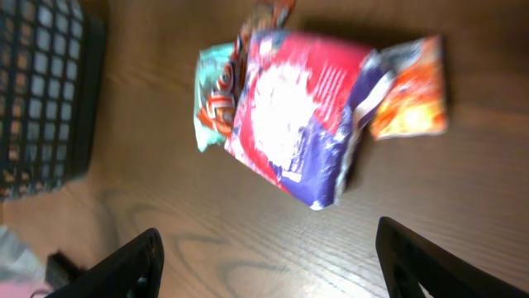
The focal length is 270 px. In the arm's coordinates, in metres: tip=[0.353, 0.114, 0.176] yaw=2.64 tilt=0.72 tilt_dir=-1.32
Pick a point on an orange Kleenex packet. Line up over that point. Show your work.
Orange Kleenex packet: at (410, 115)
Where the gripper would land: (363, 198)
Error right in the image ~ 0.042 m
Error up in the image ~ 0.067 m
Image right, in the arm's axes = (cos(yaw), sin(yaw)) = (cos(2.64), sin(2.64)) = (-0.877, 0.481)
Image up, in the arm's axes = (-sin(yaw), cos(yaw)) = (-0.481, -0.877)
Move = error right * image right + error up * image up = 0.042 * (-0.877, 0.481) + 0.067 * (-0.481, -0.877) = (-0.069, -0.039) m
Goal = tip + move = (0.353, 0.114) + (-0.069, -0.039) = (0.284, 0.075) m
Distance to move = sqrt((-0.069)**2 + (-0.039)**2) = 0.079 m
Already lined up (within 0.02 m)? 0.079 >= 0.02, so no
